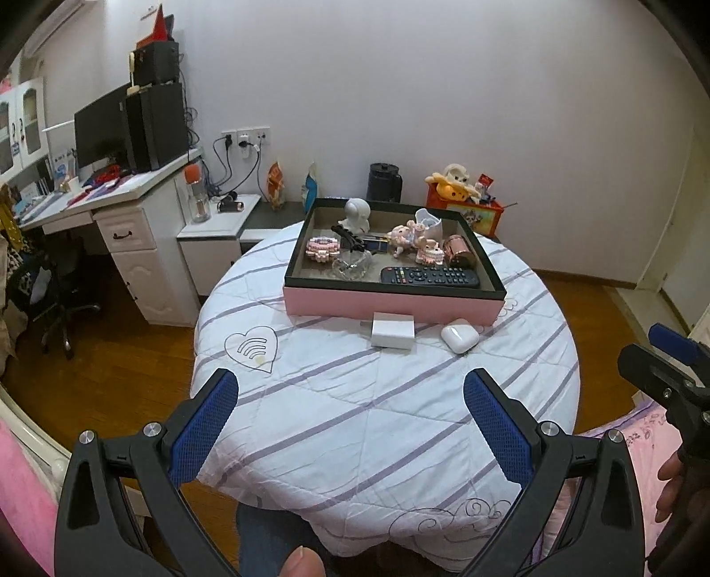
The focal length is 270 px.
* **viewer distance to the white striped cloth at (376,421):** 245 mm.
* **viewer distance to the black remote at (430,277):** 389 mm.
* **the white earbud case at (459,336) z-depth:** 311 mm.
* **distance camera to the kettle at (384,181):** 1117 mm.
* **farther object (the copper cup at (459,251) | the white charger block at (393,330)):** The copper cup.
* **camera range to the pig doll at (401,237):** 430 mm.
